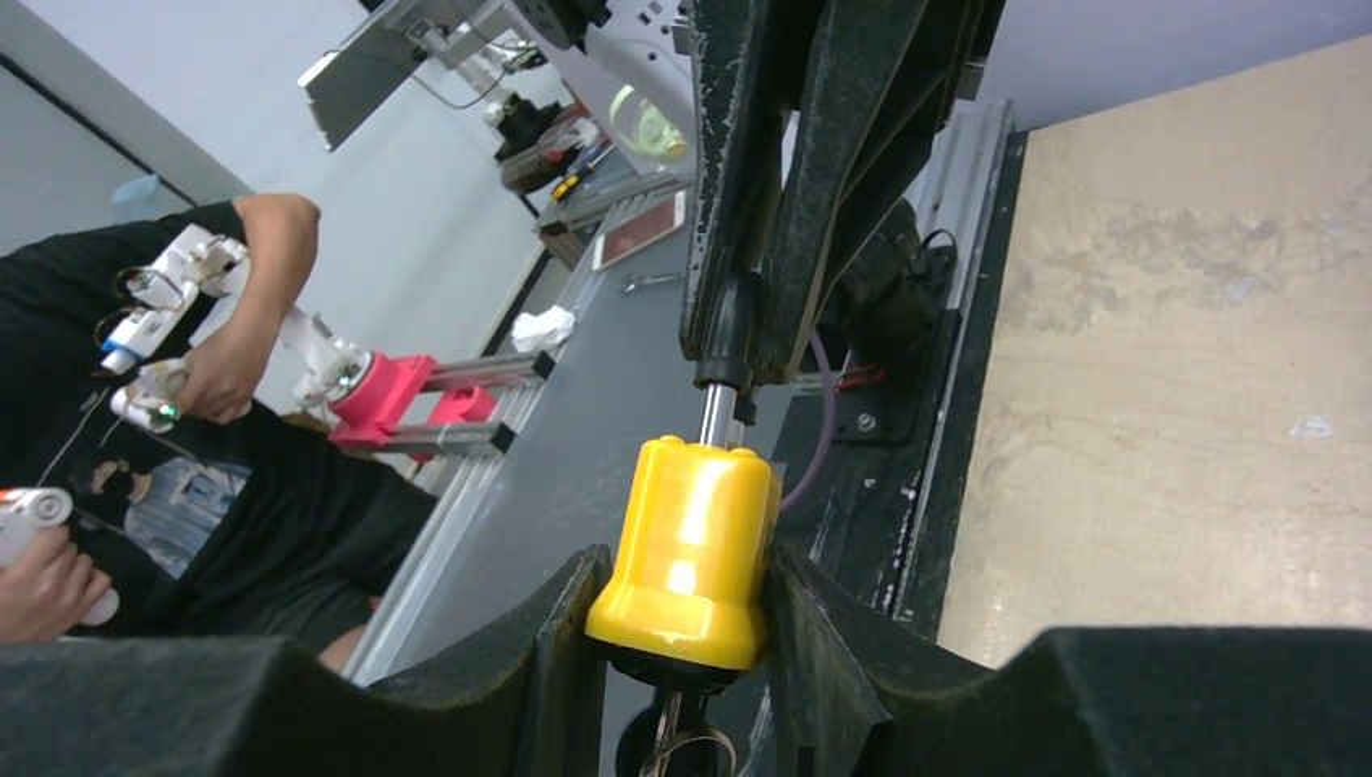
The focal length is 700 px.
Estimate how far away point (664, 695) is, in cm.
11.7
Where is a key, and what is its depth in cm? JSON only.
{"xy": [669, 743], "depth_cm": 11.3}
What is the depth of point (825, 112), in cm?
12.7
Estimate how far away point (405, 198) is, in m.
2.745
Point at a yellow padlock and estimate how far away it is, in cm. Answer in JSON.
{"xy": [688, 541], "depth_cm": 11.4}
